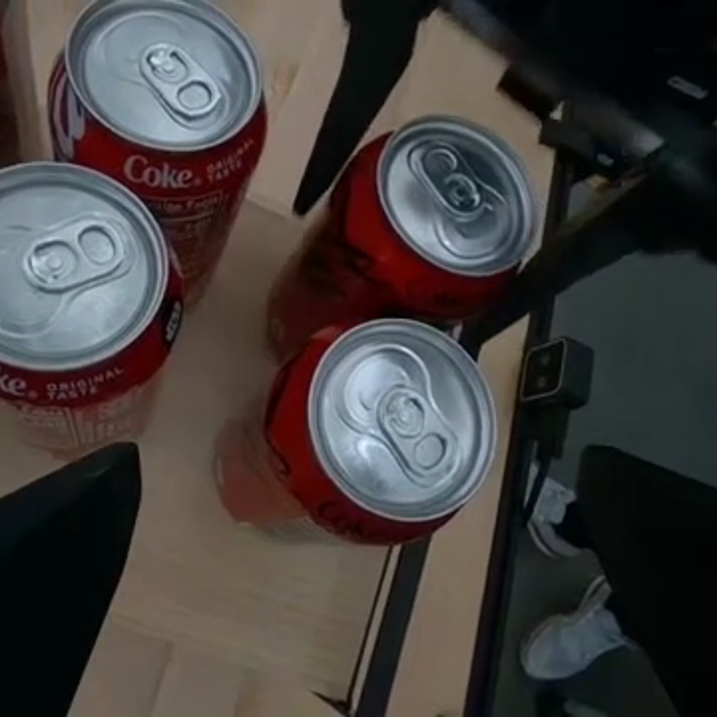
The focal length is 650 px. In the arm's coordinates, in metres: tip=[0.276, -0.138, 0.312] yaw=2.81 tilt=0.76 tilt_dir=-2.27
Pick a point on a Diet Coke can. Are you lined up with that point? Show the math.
Diet Coke can: at (353, 457)
Where the gripper would land if it went straight down: (199, 546)
Gap right in the picture: about 0.018 m
Gap up in the picture: about 0.013 m
Picture right, in the arm's axes = (cos(yaw), sin(yaw)) = (cos(2.81), sin(2.81)) = (-0.946, 0.326)
Picture up, in the arm's axes = (-sin(yaw), cos(yaw)) = (-0.326, -0.946)
Move = gap right * picture right + gap up * picture up = 0.018 * (-0.946, 0.326) + 0.013 * (-0.326, -0.946) = (-0.021, -0.006) m
Goal = tip + move = (0.276, -0.138) + (-0.021, -0.006) = (0.255, -0.144) m
Distance to move = sqrt((-0.021)^2 + (-0.006)^2) = 0.022 m
Lined up (within 0.02 m)? 0.022 >= 0.02, so no
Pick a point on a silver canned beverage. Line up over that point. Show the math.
Silver canned beverage: at (52, 305)
Where the gripper would land if it went straight down: (199, 546)
Gap right in the picture: about -0.058 m
Gap up in the picture: about 0.046 m
Picture right, in the arm's axes = (cos(yaw), sin(yaw)) = (cos(2.81), sin(2.81)) = (-0.946, 0.326)
Picture up, in the arm's axes = (-sin(yaw), cos(yaw)) = (-0.326, -0.946)
Move = gap right * picture right + gap up * picture up = -0.058 * (-0.946, 0.326) + 0.046 * (-0.326, -0.946) = (0.040, -0.062) m
Goal = tip + move = (0.276, -0.138) + (0.040, -0.062) = (0.316, -0.200) m
Distance to move = sqrt(0.040^2 + (-0.062)^2) = 0.074 m
Lined up already (within 0.02 m)? 0.074 >= 0.02, so no
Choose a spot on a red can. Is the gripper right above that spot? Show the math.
Red can: at (419, 239)
Where the gripper would land if it went straight down: (199, 546)
Gap right in the picture: about 0.038 m
Gap up in the picture: about 0.079 m
Picture right, in the arm's axes = (cos(yaw), sin(yaw)) = (cos(2.81), sin(2.81)) = (-0.946, 0.326)
Picture up, in the arm's axes = (-sin(yaw), cos(yaw)) = (-0.326, -0.946)
Move = gap right * picture right + gap up * picture up = 0.038 * (-0.946, 0.326) + 0.079 * (-0.326, -0.946) = (-0.062, -0.062) m
Goal = tip + move = (0.276, -0.138) + (-0.062, -0.062) = (0.214, -0.200) m
Distance to move = sqrt((-0.062)^2 + (-0.062)^2) = 0.088 m
Lined up (within 0.02 m)? 0.088 >= 0.02, so no
